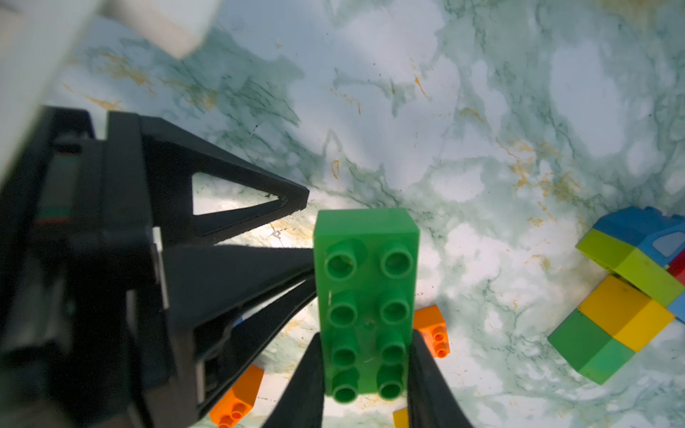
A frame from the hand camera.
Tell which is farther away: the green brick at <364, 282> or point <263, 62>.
point <263, 62>
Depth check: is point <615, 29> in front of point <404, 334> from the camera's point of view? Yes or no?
no
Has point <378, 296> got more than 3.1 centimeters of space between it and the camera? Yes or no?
yes
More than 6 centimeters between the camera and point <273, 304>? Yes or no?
yes
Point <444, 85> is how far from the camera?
15 centimeters
